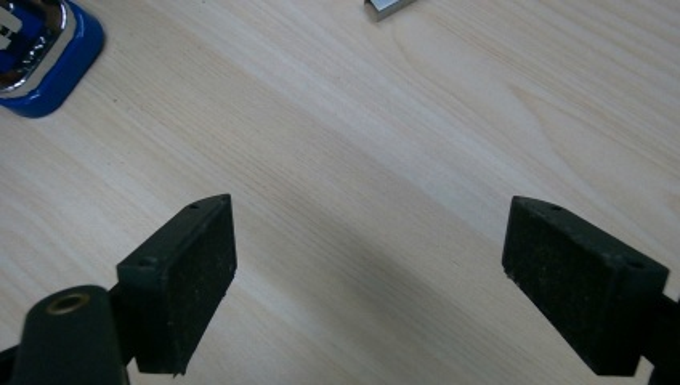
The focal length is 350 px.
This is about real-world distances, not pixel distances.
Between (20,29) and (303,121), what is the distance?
0.401ft

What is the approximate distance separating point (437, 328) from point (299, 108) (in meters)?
0.115

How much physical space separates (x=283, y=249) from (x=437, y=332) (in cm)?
7.4

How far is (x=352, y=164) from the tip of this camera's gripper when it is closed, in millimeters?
51

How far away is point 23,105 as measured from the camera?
15.1 cm

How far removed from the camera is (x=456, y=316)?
0.147 meters

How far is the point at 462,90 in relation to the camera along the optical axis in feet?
0.548

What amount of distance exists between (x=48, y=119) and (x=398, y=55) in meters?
0.170

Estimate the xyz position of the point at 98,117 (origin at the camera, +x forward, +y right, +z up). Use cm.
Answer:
(16.4, -11.4, 3.5)

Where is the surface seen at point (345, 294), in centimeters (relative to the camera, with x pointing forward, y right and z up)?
(14.9, 0.3, -4.4)

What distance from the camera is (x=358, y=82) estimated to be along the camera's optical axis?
0.168m

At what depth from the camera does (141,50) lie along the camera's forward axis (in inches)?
6.71

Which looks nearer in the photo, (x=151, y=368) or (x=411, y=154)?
(x=151, y=368)

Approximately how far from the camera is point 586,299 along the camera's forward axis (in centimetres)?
7.0

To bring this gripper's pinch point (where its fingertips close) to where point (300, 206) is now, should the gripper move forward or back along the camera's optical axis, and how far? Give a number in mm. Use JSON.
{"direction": "forward", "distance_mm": 44}

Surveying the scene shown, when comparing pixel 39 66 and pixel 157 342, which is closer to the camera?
pixel 157 342

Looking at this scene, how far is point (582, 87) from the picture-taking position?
16.8 centimetres

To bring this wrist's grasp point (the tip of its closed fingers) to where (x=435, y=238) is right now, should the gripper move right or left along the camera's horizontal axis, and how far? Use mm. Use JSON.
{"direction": "right", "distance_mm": 33}

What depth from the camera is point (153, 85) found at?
0.167 m

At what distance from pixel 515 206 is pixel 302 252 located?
9.0cm

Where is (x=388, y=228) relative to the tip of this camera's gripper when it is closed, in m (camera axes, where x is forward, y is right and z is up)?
(0.042, 0.013, -0.010)

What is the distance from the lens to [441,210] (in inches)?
6.13

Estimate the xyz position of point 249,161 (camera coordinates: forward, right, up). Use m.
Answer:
(0.160, -0.041, 0.014)

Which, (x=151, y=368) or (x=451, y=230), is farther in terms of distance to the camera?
(x=451, y=230)

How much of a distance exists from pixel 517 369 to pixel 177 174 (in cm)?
16.9
